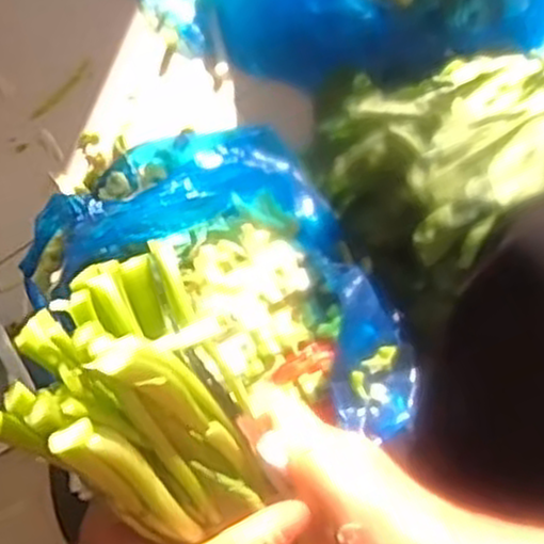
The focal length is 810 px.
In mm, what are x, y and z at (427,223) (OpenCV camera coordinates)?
(155, -48, 796)

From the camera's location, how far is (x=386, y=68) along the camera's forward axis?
2.974 ft

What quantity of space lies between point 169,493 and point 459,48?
0.679 metres

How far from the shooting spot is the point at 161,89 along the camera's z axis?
970mm

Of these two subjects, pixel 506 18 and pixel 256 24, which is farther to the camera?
pixel 256 24

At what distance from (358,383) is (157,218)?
0.901 feet

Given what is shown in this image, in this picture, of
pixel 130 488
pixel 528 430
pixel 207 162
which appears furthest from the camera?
pixel 207 162

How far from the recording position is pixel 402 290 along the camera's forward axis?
2.770ft

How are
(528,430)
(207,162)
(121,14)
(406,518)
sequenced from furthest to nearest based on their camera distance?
1. (121,14)
2. (207,162)
3. (528,430)
4. (406,518)

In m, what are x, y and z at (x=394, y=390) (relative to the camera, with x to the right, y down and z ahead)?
(0.119, 0.115, 0.785)

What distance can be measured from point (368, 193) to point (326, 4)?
24.5 centimetres

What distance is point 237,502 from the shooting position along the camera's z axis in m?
0.366

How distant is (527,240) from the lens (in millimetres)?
451

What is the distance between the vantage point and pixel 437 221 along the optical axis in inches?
30.98

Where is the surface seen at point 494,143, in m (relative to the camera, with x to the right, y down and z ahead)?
(0.229, -0.132, 0.814)

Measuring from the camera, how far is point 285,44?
3.054 feet

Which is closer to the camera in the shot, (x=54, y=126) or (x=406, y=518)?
(x=406, y=518)

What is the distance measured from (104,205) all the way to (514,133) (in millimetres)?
433

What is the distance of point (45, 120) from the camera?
0.974 metres

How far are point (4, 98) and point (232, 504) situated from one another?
75.2cm

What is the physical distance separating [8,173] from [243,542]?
2.309 ft

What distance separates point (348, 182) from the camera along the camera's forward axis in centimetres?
84.0

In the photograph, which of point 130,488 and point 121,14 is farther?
point 121,14
